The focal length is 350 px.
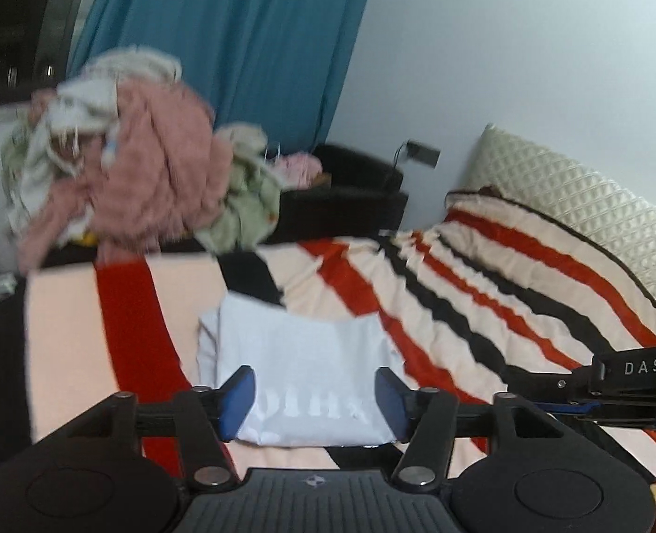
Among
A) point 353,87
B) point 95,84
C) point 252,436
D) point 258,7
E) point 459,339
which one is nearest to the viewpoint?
point 252,436

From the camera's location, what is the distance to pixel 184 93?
107.6cm

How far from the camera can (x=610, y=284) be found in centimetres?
84.5

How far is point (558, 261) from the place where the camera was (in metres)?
0.94

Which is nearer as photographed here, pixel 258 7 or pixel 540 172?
pixel 540 172

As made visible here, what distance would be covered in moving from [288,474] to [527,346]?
0.77m

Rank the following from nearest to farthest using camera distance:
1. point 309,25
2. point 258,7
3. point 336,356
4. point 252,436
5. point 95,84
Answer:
point 252,436 → point 336,356 → point 95,84 → point 258,7 → point 309,25

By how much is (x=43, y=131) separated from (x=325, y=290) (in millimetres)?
989

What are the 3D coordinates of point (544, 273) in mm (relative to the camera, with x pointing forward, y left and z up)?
(934, -667, -10)

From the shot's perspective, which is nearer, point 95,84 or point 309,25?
point 95,84

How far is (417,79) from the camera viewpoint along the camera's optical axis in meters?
1.53

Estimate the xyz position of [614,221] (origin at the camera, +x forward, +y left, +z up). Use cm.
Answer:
(92.8, -101.2, 18.3)

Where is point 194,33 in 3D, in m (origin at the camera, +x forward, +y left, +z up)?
(1.237, 0.579, 1.063)

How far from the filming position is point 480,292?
2.797ft

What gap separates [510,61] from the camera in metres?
1.18

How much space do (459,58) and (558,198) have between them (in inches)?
31.59

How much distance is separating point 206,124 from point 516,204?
3.634 ft

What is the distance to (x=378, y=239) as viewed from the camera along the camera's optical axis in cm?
87.8

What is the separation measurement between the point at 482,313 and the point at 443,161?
99.2 cm

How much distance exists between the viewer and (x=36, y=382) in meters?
0.28

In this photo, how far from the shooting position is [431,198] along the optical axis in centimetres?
160.4

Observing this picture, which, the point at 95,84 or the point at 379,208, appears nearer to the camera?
the point at 95,84

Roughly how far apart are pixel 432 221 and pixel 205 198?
3.399 feet
